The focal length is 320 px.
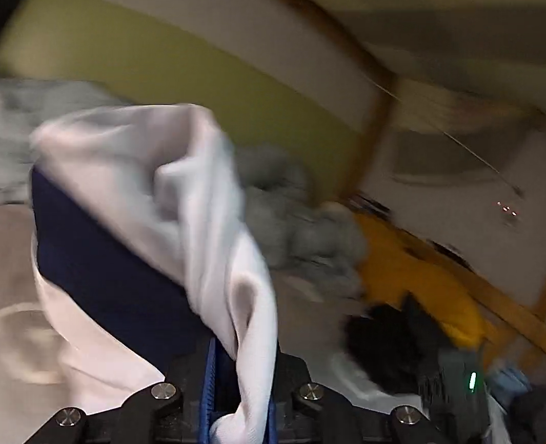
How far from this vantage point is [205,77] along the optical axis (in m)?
0.976

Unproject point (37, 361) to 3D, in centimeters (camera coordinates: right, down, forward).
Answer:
(-22.1, 13.0, 21.5)

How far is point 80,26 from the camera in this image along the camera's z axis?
0.690 m

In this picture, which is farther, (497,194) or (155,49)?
(497,194)

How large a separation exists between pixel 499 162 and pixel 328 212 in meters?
0.678

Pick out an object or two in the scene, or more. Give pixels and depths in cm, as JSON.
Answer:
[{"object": "yellow cloth", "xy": [417, 272], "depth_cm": 86.8}]

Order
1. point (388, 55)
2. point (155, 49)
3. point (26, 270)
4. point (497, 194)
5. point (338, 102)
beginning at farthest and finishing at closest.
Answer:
1. point (338, 102)
2. point (388, 55)
3. point (497, 194)
4. point (155, 49)
5. point (26, 270)

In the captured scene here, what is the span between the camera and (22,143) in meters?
0.435

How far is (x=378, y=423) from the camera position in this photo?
0.226ft

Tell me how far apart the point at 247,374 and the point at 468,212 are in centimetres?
122.7

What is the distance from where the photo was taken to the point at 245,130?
1.128 metres

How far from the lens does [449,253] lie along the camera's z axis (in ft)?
3.319

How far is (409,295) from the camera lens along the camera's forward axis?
51.3cm

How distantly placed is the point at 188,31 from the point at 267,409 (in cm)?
109.2

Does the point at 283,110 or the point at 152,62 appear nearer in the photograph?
the point at 152,62

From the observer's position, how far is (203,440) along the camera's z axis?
0.202 ft

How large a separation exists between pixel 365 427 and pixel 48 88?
0.742 meters

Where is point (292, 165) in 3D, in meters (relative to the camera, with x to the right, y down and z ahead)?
(0.074, -0.203, 1.127)
